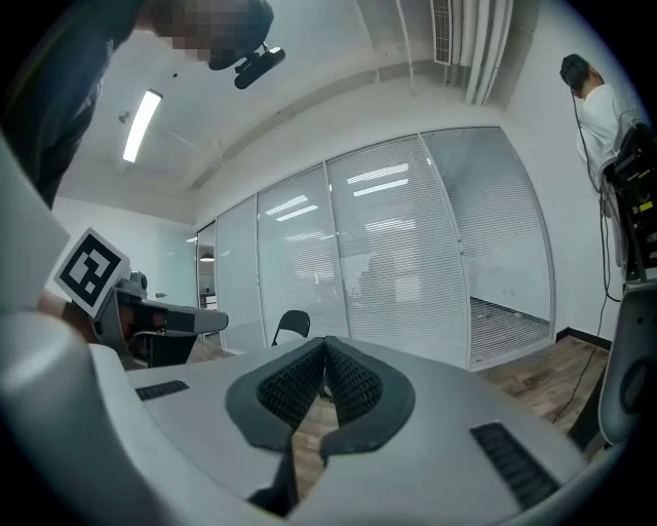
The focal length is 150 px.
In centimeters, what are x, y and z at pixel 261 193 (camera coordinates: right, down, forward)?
(-94.4, -96.4, 204.8)

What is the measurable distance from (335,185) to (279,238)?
894mm

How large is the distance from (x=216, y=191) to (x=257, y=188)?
4.595 feet

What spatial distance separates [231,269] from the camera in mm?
2169

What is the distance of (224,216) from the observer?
2.398 meters

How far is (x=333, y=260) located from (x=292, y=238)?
1.862 ft

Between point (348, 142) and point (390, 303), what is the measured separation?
1.828m

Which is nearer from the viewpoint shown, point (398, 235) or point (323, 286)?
point (398, 235)

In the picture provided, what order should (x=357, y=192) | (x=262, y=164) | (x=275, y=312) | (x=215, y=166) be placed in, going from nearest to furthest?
(x=357, y=192) < (x=275, y=312) < (x=262, y=164) < (x=215, y=166)

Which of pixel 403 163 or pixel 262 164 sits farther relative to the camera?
pixel 262 164

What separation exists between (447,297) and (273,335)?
6.208 ft

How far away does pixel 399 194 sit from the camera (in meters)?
1.322

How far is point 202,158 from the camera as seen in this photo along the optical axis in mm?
2169

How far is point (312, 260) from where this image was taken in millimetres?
1617

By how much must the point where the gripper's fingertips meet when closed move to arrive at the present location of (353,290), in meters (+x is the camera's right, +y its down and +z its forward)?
(0.262, 0.229, 1.327)

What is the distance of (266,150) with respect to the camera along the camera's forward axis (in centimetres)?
212.6

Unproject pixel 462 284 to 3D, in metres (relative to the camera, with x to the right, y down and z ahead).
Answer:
(1.137, 0.199, 1.048)

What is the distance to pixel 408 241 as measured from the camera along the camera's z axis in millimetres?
1269

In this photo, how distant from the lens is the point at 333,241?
154.4 cm

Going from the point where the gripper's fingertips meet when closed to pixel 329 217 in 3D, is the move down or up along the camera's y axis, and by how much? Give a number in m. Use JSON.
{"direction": "up", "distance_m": 0.502}

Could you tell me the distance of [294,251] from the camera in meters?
1.718

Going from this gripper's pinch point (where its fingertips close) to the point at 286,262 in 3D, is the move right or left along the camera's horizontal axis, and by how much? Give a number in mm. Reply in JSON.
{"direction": "left", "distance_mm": 449}

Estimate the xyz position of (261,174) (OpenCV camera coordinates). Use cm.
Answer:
(-99.9, -131.9, 209.5)

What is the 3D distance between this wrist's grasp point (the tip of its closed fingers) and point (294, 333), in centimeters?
176.5

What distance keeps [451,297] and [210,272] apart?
3.542 m

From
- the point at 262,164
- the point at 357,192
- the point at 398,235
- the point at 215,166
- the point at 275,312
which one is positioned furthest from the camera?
the point at 215,166
